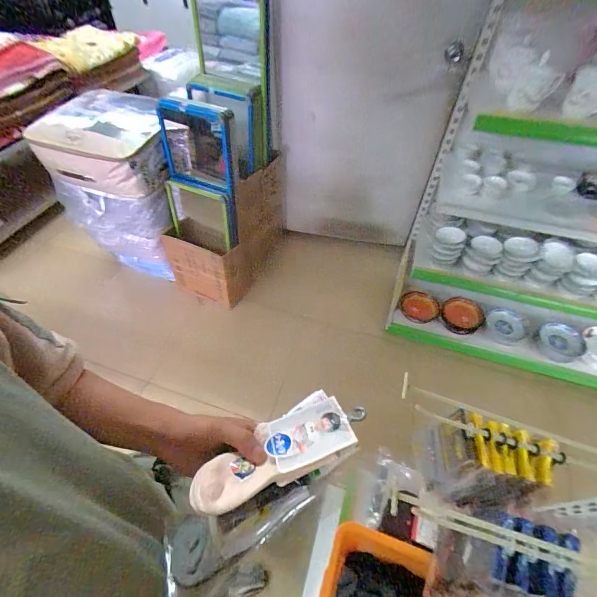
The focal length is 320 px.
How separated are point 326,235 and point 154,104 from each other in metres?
1.19

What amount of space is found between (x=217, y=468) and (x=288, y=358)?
5.242 ft

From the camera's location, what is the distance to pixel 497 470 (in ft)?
1.31

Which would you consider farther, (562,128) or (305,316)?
(305,316)

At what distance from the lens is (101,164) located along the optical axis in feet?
4.41

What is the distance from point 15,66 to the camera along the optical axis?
187.7 cm

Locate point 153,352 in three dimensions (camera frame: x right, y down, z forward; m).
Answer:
(-0.902, 0.335, 2.005)

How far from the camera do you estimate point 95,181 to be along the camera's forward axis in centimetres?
141.6

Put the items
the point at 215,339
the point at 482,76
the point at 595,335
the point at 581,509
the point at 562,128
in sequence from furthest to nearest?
1. the point at 215,339
2. the point at 595,335
3. the point at 482,76
4. the point at 562,128
5. the point at 581,509

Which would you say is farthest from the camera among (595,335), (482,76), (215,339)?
(215,339)

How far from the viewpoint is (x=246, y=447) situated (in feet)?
1.09

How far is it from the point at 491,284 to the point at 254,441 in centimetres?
129.4

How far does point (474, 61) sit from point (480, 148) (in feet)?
0.93

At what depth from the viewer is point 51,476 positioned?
25.1 centimetres

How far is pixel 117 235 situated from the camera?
1.65m

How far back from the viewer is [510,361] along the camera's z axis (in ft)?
4.67

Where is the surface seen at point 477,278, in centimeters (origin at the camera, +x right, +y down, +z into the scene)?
(72.0, -8.1, 129.9)

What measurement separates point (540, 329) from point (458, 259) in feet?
1.83

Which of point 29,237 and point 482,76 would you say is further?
point 29,237

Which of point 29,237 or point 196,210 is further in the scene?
point 29,237

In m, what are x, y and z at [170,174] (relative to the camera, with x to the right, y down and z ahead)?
(-0.587, -0.569, 1.483)

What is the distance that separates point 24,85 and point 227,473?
101.20 inches

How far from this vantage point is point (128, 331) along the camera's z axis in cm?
205.3
